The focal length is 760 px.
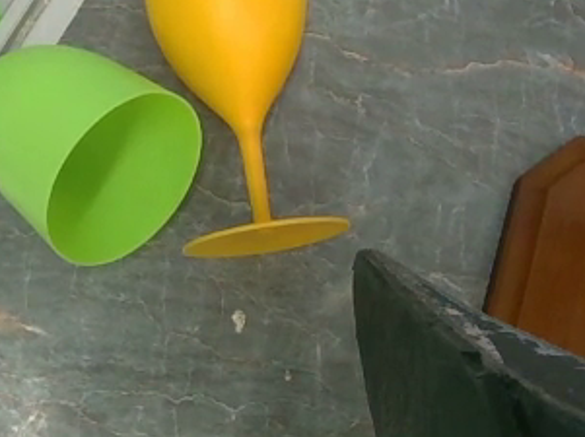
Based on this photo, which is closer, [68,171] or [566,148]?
[68,171]

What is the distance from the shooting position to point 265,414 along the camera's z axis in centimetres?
36.5

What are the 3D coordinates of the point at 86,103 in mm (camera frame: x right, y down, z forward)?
(-79, -44, 283)

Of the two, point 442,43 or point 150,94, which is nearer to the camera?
point 150,94

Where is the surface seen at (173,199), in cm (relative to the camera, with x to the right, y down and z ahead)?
(-5.5, -0.9, 34.7)

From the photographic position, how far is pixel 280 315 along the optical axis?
1.236 feet

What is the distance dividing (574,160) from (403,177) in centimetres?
8.8

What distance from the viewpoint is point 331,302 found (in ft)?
1.260

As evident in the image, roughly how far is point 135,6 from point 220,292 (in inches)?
6.27

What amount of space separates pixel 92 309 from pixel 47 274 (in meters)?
0.027

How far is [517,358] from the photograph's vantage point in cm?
9.7

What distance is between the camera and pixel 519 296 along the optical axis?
389 millimetres

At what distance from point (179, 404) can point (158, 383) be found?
0.046ft

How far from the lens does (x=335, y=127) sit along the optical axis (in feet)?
1.328

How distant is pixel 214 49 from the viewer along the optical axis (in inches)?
13.35

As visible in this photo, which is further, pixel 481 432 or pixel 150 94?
pixel 150 94

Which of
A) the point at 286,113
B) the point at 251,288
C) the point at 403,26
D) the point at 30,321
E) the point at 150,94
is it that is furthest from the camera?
the point at 403,26

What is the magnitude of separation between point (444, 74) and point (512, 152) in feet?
0.179

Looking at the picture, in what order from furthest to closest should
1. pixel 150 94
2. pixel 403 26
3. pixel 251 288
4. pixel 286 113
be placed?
pixel 403 26 > pixel 286 113 > pixel 251 288 > pixel 150 94

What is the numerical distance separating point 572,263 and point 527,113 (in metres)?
0.086

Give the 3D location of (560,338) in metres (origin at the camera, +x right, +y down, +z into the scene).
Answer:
(0.125, 0.056, 0.388)

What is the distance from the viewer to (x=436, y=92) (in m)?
0.423

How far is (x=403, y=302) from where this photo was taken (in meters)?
0.121
